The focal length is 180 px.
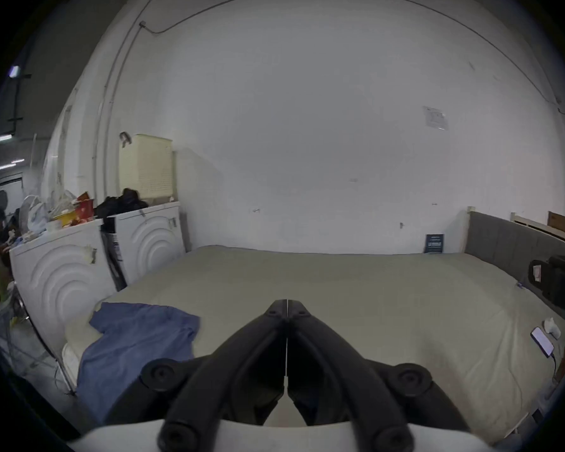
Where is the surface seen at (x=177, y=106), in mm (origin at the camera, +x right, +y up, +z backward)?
(-911, 1022, -1154)

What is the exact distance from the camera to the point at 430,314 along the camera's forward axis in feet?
1.392

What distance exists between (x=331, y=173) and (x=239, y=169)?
611mm

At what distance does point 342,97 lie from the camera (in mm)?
930

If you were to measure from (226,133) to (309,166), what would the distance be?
2.094 feet

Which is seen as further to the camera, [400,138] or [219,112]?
[219,112]

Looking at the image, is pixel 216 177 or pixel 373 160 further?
pixel 216 177

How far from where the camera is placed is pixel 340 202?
1.078 meters

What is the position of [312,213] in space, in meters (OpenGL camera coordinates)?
(0.192, 0.080, -1.127)

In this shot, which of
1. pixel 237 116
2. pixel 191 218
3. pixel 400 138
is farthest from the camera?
pixel 191 218

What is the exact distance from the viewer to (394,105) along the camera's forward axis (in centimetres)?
86.5

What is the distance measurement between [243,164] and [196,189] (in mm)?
437

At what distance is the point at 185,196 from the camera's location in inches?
51.14

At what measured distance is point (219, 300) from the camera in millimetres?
617

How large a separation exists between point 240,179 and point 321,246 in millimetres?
706

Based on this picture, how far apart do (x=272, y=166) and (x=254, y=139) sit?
0.744ft

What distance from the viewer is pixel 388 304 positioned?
0.529 m

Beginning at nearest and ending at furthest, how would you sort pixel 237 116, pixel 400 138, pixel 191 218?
pixel 400 138, pixel 237 116, pixel 191 218

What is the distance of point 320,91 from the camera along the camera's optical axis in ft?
3.114

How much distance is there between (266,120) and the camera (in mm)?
1062

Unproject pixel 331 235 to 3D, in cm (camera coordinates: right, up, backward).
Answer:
(31.2, -5.8, -112.7)

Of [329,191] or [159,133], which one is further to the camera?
[159,133]

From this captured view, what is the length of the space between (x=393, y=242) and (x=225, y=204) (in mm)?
1199
